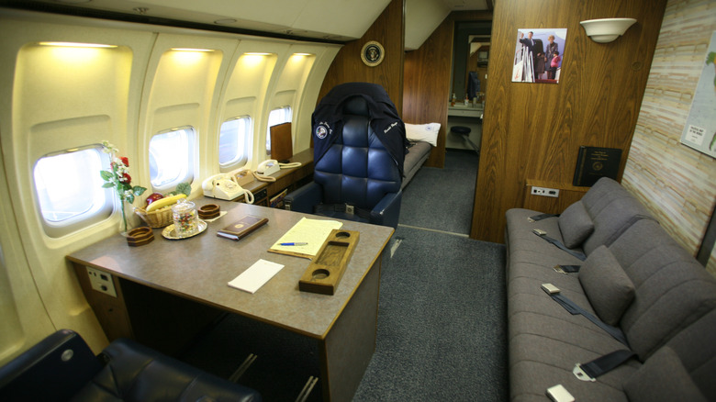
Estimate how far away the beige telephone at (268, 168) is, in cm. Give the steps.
Edge pixels: (257, 173), (278, 162)
Actual size across the view: about 23.6 cm
Apparent size = sqrt((278 - 257)^2 + (173 - 162)^2) = 24 px
Focal length: about 350 px
Distance = focal length * actual size / apparent size = 350 * 23.6 / 24 = 344.2 cm
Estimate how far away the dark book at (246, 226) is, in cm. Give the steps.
Edge pixels: (217, 234), (268, 220)
Actual size across the view: about 33.4 cm
Apparent size = sqrt((268 - 217)^2 + (234 - 220)^2) = 53 px
Distance = focal length * actual size / apparent size = 350 * 33.4 / 53 = 220.6 cm
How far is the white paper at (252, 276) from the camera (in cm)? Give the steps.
Edge pixels: (227, 284), (284, 266)
Actual size across the view: about 29.5 cm
Apparent size = sqrt((284 - 227)^2 + (284 - 266)^2) = 60 px
Distance = focal length * actual size / apparent size = 350 * 29.5 / 60 = 172.1 cm
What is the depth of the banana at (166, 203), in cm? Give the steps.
Edge pixels: (146, 208), (186, 195)
Actual size across the view: about 28.5 cm
Apparent size = sqrt((186 - 146)^2 + (208 - 195)^2) = 42 px
Distance = focal length * actual size / apparent size = 350 * 28.5 / 42 = 237.5 cm
